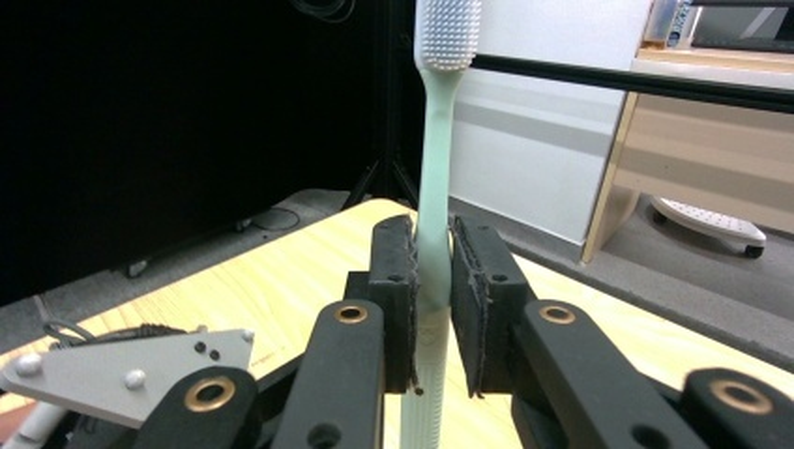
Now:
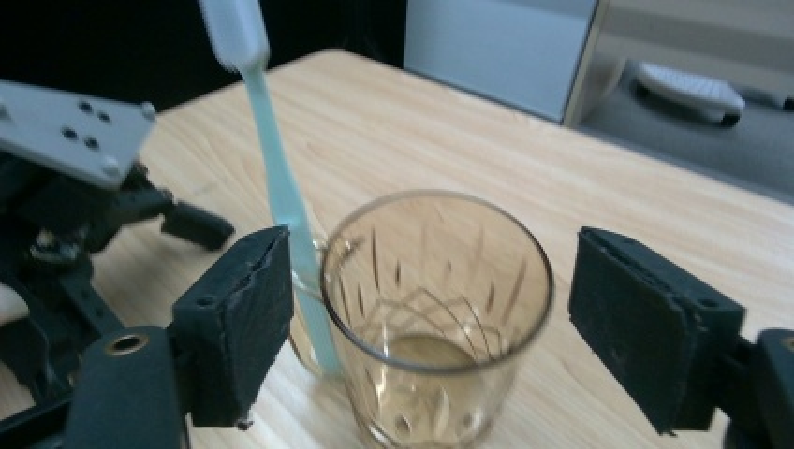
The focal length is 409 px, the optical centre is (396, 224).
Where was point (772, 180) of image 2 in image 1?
out of view
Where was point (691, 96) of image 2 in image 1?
[710, 226]
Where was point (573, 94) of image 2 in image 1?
[594, 222]
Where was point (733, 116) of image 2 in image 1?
[755, 248]
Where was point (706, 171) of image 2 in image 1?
[738, 304]
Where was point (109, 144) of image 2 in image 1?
hidden
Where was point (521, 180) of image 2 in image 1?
hidden
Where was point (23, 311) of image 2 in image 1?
out of view
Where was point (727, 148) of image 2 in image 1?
[756, 281]
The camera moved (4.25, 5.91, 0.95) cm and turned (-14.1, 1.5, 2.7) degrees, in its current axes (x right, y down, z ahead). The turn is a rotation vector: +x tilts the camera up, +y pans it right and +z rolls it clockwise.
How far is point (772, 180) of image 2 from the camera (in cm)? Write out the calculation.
In image 1: out of view, so can't triangulate
Estimated depth ≈ 133.5 cm
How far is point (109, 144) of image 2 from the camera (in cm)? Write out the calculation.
In image 1: hidden, so can't triangulate
Estimated depth ≈ 15.9 cm
